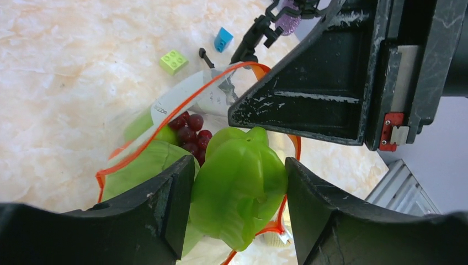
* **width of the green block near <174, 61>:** 4.3 centimeters
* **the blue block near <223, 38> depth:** 48.4 centimeters
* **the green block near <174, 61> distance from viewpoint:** 42.4 centimeters
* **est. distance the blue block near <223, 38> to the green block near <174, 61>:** 12.2 centimeters
